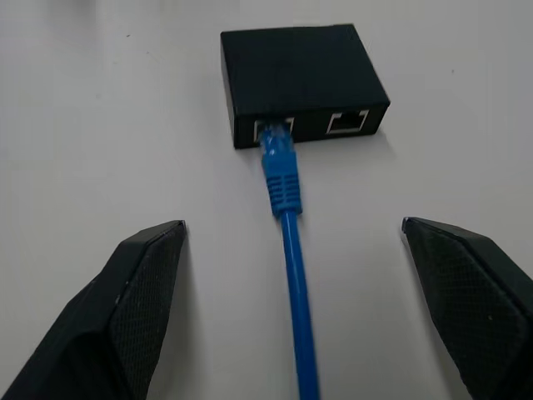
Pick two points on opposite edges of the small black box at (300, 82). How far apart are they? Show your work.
True span ≈ 5.6 cm
Edges: (226, 90), (376, 74)
Span in the image = sqrt((376 - 226)^2 + (90 - 74)^2) = 151 px
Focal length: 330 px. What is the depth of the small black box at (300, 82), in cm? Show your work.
Distance = focal length * true span / span in the image = 330 * 5.6 / 151 = 12.2 cm
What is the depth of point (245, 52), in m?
0.124
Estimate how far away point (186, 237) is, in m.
0.105
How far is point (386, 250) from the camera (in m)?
0.107
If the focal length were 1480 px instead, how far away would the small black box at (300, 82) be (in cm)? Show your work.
Distance = focal length * true span / span in the image = 1480 * 5.6 / 151 = 54.9 cm
